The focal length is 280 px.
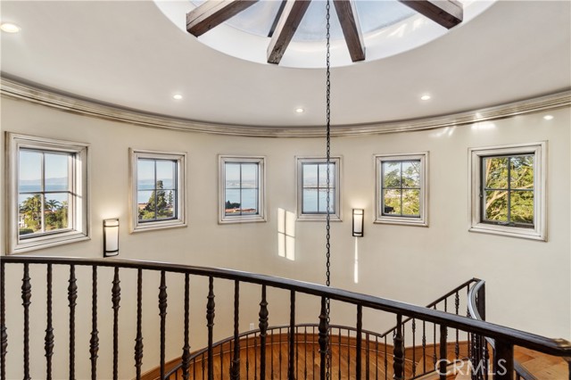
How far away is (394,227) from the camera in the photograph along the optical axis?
423 centimetres

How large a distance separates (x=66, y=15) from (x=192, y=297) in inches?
139

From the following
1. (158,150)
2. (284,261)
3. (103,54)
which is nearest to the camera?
(103,54)

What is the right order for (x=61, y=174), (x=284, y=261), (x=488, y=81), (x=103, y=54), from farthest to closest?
(x=284, y=261) → (x=61, y=174) → (x=488, y=81) → (x=103, y=54)

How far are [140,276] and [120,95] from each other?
2319mm

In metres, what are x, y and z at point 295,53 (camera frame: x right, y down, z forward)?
(0.09, -1.14, 2.29)

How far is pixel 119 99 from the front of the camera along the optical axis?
3043mm

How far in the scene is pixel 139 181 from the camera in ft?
12.3

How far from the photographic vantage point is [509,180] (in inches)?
133

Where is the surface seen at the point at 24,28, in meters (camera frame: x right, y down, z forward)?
(-1.63, -1.01, 1.72)

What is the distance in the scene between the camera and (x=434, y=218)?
3938 millimetres

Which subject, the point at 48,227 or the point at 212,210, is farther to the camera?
the point at 212,210

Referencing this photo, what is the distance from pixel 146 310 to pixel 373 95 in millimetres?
3869

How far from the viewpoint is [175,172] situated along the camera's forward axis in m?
4.05

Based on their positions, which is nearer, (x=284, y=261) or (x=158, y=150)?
(x=158, y=150)

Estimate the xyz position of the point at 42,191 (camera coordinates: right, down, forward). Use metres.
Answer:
(-2.50, 0.01, 2.84)

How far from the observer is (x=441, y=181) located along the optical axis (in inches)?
152

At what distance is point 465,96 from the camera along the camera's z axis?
2.96 m

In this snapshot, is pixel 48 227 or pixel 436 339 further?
pixel 436 339

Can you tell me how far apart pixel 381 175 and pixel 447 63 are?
2343mm

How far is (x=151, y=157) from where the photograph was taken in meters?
3.77

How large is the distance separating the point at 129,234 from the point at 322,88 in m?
2.93

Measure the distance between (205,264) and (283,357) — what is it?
184 centimetres
